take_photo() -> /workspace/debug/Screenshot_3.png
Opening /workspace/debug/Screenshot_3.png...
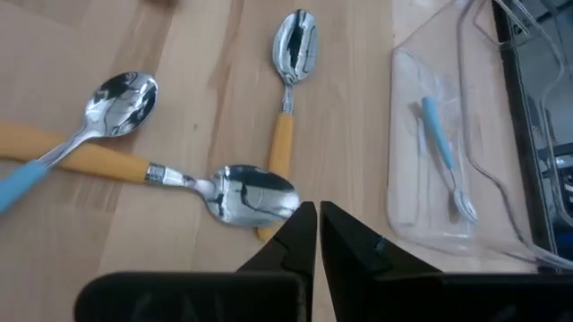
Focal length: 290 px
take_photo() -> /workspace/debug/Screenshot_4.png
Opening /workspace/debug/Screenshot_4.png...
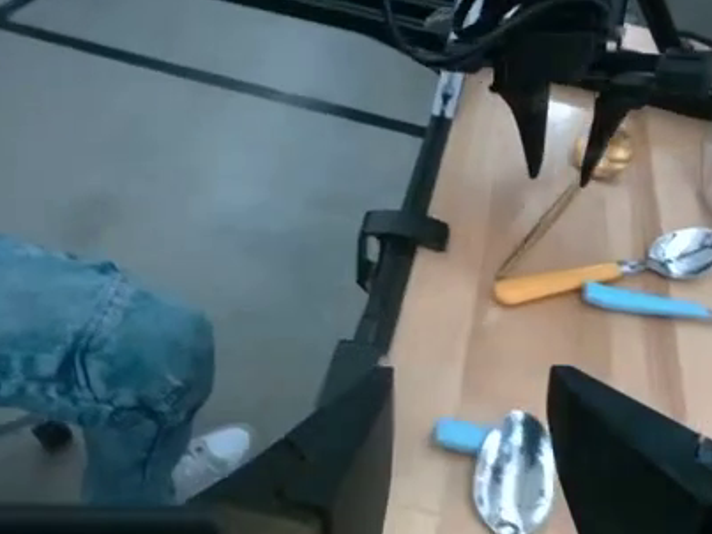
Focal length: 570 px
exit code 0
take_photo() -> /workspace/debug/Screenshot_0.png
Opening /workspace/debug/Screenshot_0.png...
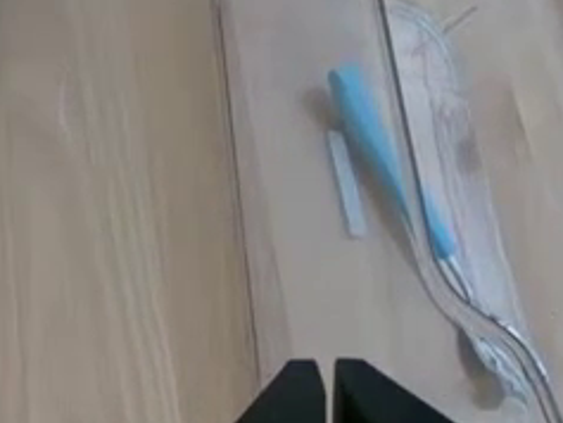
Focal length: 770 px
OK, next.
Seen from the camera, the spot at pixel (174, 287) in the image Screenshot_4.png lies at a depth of 139.8 centimetres.
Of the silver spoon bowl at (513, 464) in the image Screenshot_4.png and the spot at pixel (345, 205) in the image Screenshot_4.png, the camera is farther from the spot at pixel (345, 205) in the image Screenshot_4.png.
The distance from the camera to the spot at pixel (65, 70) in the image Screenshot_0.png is 24.5 centimetres.
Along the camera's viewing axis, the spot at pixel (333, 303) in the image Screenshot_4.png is 140.1 centimetres out.
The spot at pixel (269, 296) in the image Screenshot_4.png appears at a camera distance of 140.0 centimetres.
